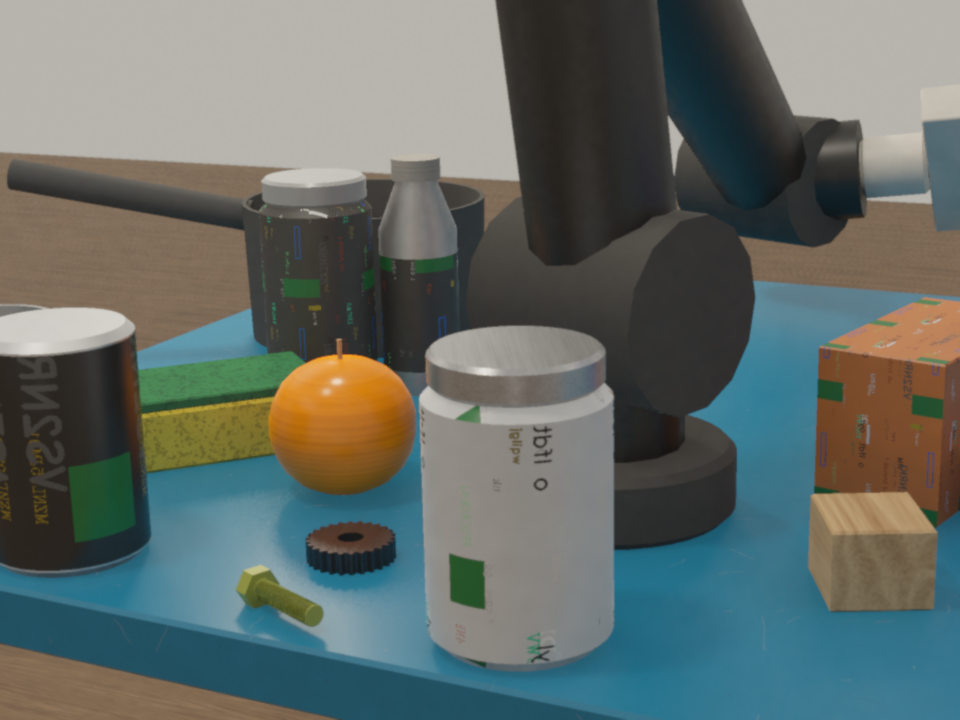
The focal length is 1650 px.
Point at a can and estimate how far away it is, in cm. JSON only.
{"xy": [70, 443], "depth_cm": 72.9}
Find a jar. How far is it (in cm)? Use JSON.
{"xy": [318, 263], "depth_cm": 97.0}
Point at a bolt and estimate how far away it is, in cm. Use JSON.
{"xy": [276, 596], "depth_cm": 69.4}
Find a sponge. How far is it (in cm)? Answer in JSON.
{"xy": [210, 410], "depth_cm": 88.8}
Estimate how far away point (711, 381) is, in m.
0.78
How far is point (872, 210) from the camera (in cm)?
513.5
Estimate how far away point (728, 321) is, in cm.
77.7
